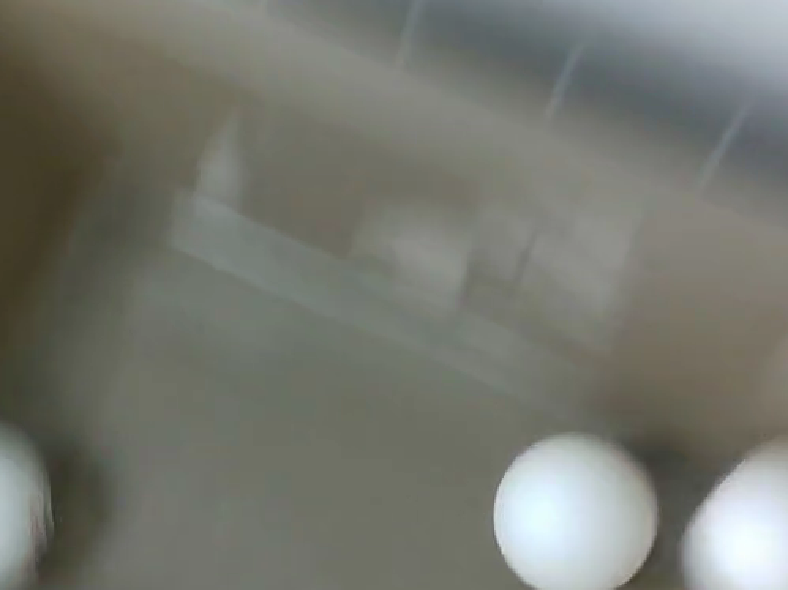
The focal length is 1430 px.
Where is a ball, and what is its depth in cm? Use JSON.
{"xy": [575, 497], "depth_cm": 34.6}
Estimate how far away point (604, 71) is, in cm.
39.3
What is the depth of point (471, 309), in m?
0.391
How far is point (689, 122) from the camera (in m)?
0.385
